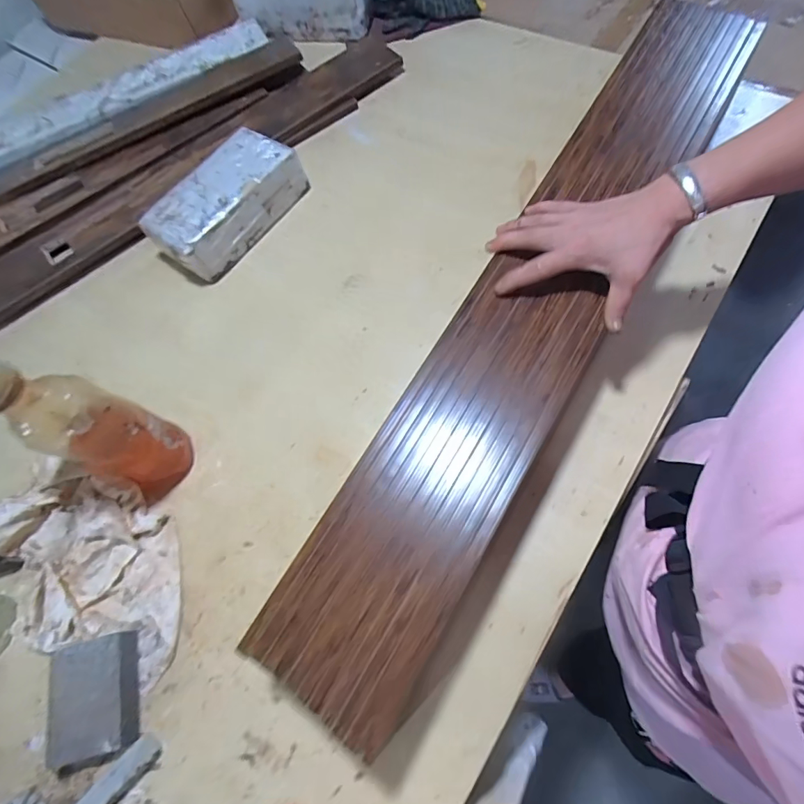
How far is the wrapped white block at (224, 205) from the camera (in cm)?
61.0
